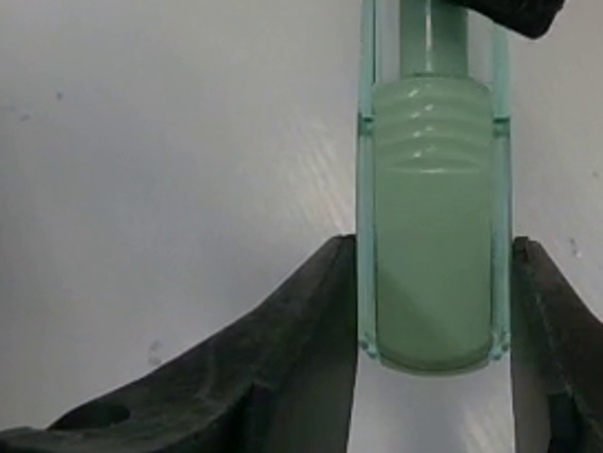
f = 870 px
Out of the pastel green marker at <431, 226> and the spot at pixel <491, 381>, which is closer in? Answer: the pastel green marker at <431, 226>
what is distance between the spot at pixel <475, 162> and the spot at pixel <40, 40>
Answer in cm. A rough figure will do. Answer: Best guess: 29 centimeters.
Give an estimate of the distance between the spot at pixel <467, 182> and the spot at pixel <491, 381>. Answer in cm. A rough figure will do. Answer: 19 centimeters
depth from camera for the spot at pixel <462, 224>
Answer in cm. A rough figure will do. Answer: 14 centimeters or so.
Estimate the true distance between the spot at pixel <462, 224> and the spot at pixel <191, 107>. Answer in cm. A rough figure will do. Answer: I get 24 centimeters.
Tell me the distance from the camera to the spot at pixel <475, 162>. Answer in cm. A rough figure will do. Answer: Estimated at 14 centimeters.
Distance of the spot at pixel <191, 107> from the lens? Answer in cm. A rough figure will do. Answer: That's 37 centimeters.
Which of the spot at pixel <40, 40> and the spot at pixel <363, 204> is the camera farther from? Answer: The spot at pixel <40, 40>, it's more distant.
